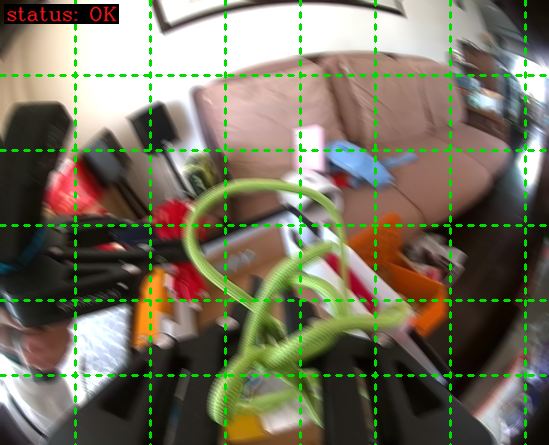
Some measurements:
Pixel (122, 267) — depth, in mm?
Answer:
Around 86 mm.
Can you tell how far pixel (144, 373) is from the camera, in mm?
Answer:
Around 51 mm.
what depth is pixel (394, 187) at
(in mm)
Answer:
Around 671 mm.
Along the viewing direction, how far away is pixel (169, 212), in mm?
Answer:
Around 152 mm.
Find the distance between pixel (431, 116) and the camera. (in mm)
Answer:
Around 874 mm.
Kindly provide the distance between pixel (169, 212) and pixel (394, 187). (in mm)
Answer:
Around 760 mm.
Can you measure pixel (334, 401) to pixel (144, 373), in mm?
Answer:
Around 63 mm.
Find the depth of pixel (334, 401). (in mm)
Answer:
Around 43 mm.
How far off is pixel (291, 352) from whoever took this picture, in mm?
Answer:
Around 61 mm.
